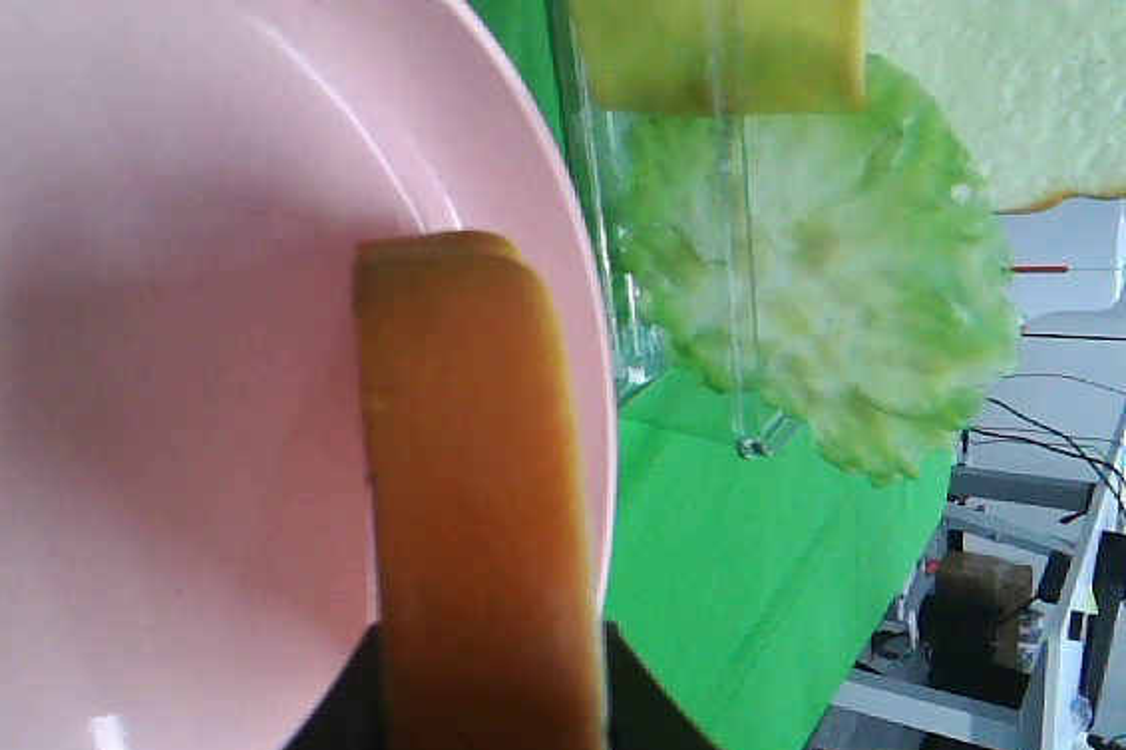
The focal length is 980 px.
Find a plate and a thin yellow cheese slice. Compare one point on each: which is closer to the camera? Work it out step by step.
Plate: at (116, 197), depth ≈ 15.0 cm
Thin yellow cheese slice: at (492, 631), depth ≈ 8.2 cm
Comparison: 8.2 < 15.0
Answer: thin yellow cheese slice
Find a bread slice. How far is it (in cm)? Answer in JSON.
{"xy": [1027, 74], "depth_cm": 28.4}
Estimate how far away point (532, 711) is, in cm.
8.1
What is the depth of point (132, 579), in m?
0.163
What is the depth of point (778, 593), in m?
0.429
